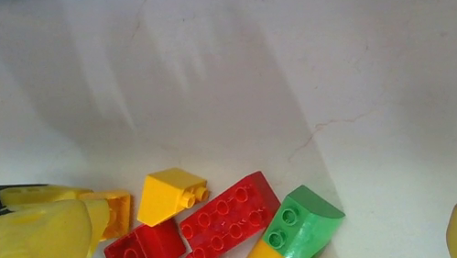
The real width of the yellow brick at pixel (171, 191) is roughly 4 cm.
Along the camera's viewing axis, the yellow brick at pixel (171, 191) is 23 cm out.
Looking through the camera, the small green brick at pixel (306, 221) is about 19 cm away.
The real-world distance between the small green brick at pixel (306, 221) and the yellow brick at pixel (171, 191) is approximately 9 cm.
